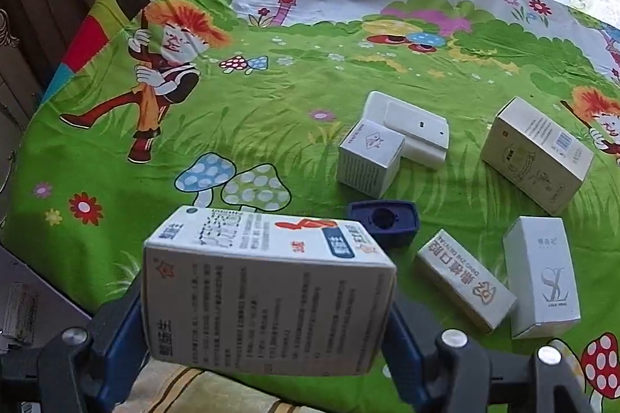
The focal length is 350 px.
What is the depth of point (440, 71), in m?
0.38
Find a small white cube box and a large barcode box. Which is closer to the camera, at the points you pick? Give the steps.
Small white cube box: pixel (369, 152), depth ≈ 25.0 cm
Large barcode box: pixel (529, 149), depth ≈ 22.7 cm
Comparison: 22.7 < 25.0
Closer: large barcode box
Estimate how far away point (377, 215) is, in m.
0.24
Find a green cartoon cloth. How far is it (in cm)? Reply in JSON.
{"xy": [258, 59], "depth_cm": 42.6}
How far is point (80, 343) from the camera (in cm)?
6.9
